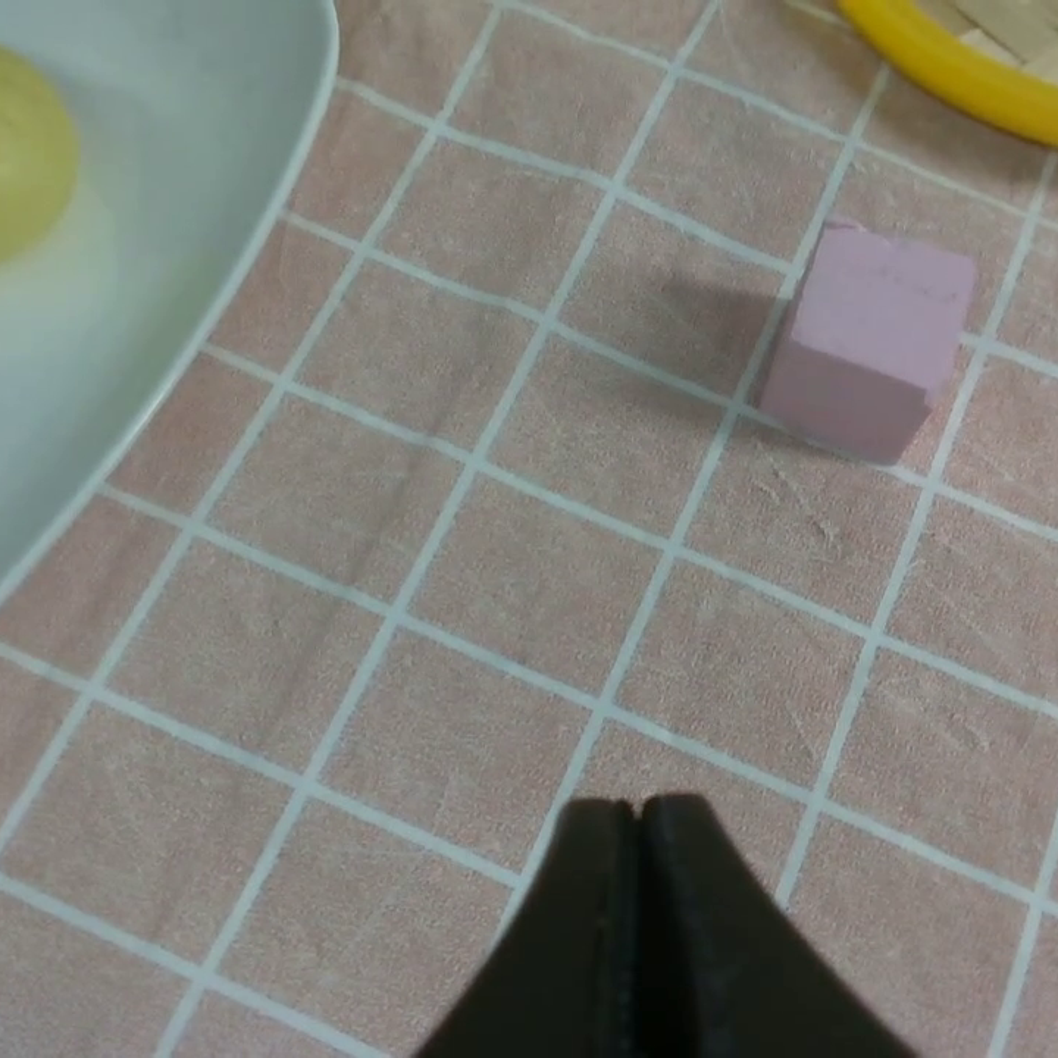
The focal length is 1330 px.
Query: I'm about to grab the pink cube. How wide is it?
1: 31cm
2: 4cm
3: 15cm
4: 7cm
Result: 2
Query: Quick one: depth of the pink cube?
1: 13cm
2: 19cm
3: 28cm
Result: 3
